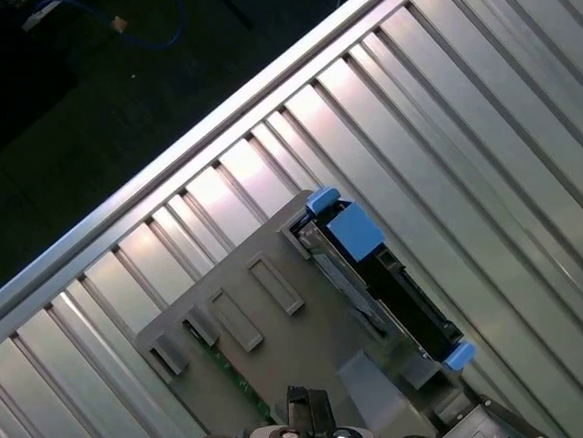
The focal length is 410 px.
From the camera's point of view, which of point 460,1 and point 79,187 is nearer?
point 460,1

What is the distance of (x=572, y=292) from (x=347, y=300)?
0.697 feet

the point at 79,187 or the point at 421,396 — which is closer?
the point at 421,396

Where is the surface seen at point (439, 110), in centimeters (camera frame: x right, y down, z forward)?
(13.8, -10.1, 38.9)

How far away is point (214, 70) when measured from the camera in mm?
1233

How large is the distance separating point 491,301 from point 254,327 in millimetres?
217

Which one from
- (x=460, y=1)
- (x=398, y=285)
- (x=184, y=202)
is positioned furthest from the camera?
(x=460, y=1)

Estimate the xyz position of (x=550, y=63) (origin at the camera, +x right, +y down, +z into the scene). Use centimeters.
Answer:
(24.4, -14.6, 39.4)

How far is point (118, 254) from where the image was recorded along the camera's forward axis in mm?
368

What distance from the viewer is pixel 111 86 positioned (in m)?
1.219

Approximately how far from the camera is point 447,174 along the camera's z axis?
385mm

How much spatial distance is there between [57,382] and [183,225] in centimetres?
17.8

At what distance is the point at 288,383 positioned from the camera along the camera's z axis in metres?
0.353

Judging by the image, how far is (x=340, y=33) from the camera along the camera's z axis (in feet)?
1.288

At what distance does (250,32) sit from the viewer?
4.093 feet

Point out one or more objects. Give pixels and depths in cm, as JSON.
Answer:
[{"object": "disk", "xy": [386, 280], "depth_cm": 22.0}]

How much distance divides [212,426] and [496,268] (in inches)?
11.50

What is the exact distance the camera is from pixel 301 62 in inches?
15.36
